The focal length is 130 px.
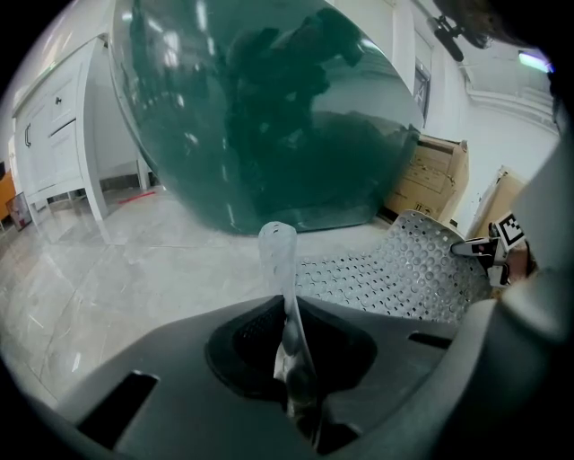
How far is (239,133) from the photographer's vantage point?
0.192m

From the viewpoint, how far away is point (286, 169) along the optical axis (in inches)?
10.39

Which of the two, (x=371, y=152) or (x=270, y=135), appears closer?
(x=270, y=135)

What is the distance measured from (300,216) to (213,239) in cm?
25.1

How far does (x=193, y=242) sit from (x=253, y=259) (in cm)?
17.4

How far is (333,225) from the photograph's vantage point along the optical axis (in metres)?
0.473

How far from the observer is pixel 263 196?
29.6 centimetres

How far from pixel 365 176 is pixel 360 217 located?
21.3 cm

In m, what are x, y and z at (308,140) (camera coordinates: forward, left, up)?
(0.234, -0.043, 0.174)

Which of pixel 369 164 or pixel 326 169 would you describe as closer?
pixel 326 169

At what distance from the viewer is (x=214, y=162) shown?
0.725 ft

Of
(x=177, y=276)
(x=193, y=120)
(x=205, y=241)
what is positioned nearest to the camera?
(x=193, y=120)

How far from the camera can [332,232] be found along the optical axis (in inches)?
18.67

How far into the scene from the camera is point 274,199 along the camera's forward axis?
30.9 centimetres

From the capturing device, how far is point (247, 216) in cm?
32.7

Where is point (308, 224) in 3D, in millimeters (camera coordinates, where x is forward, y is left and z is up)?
(415, -68, 20)

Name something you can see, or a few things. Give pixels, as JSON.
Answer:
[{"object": "white cabinet", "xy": [54, 145]}, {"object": "mat", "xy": [404, 275]}]
